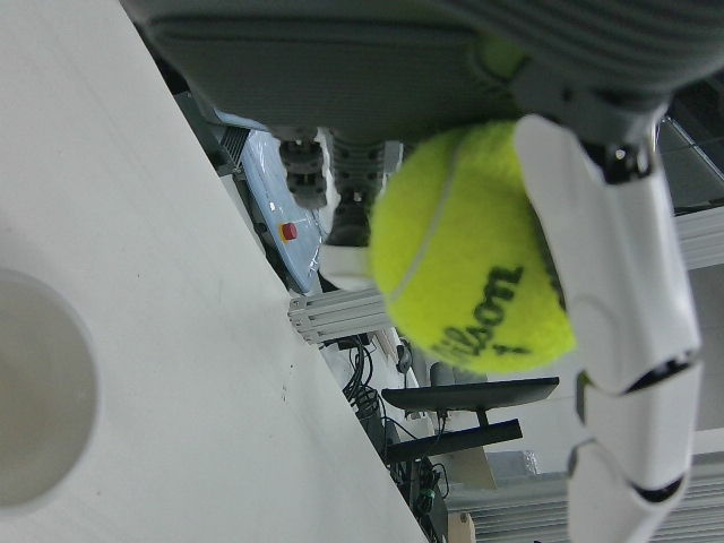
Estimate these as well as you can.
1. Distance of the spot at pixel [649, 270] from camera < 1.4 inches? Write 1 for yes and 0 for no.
0
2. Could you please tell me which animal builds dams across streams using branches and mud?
Beavers build dams across streams using branches and mud.
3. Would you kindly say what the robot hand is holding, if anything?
A tennis ball
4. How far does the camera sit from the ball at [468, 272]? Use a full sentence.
The estimated depth of the ball at [468, 272] from the camera is 3.2 inches.
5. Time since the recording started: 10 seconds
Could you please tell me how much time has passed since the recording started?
10 seconds
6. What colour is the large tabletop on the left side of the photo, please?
The tabletop is white.
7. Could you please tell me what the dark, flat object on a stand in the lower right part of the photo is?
A computer monitor
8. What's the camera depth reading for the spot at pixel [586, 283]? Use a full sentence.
The image puts the spot at pixel [586, 283] at a depth of 2.9 inches.
